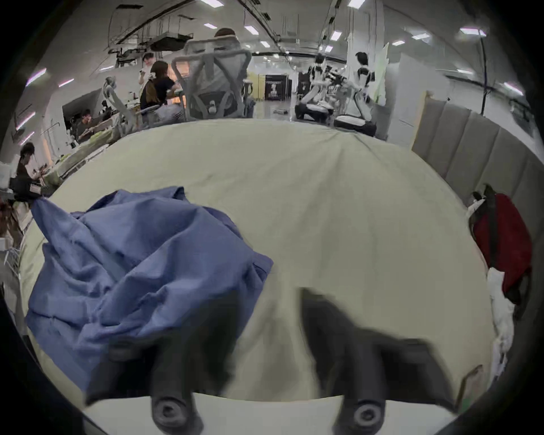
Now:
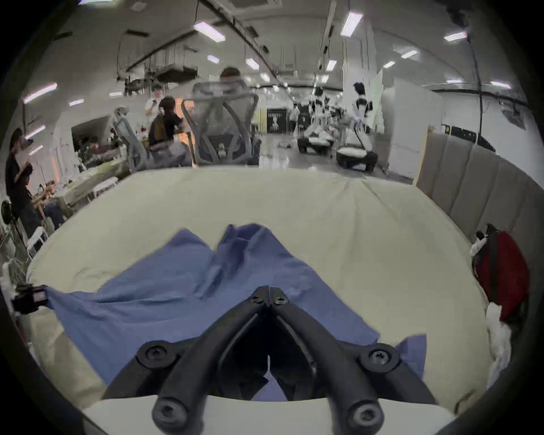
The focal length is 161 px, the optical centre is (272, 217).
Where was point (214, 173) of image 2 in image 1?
[201, 125]
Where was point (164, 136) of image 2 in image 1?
[155, 99]
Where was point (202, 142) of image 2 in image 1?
[193, 101]
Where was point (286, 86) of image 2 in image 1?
[287, 54]
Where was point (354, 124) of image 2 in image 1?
[354, 92]
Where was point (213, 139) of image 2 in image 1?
[204, 97]
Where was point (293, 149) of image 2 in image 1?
[289, 115]
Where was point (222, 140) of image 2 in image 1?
[213, 97]
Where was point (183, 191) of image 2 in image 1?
[169, 139]
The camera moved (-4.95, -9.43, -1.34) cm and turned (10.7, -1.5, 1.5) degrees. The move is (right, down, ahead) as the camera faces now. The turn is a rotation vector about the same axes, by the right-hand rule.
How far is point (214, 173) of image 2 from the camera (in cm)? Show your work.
Same point in image 1: (201, 125)
Lens distortion: too large to triangulate
Estimated depth ≈ 76.2 cm
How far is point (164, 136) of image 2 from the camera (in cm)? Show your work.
Same point in image 1: (155, 99)
Lens distortion: too large to triangulate
Estimated depth ≈ 128.1 cm
